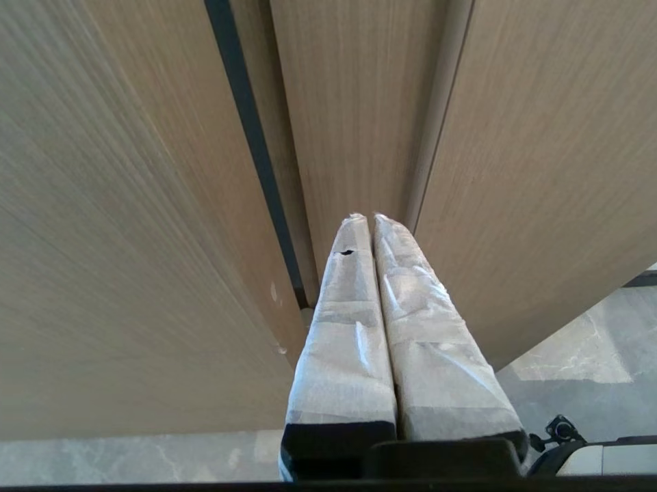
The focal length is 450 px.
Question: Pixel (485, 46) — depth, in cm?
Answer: around 13.9cm

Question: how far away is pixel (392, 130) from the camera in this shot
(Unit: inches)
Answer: around 7.4in

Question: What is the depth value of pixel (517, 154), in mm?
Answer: around 190mm

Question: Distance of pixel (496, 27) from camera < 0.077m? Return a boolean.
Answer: false

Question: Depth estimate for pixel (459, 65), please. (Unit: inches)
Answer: around 5.7in

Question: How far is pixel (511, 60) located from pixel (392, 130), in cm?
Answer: around 5.6cm

